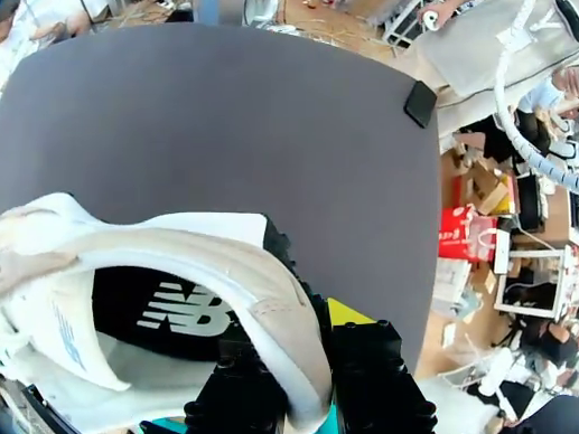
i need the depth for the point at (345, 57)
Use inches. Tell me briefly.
The point at (345, 57) has a depth from the camera of 19.0 inches.
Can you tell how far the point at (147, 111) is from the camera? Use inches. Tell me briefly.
The range from the camera to the point at (147, 111) is 15.3 inches.
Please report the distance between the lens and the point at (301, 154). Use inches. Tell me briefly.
The distance between the lens and the point at (301, 154) is 17.3 inches.
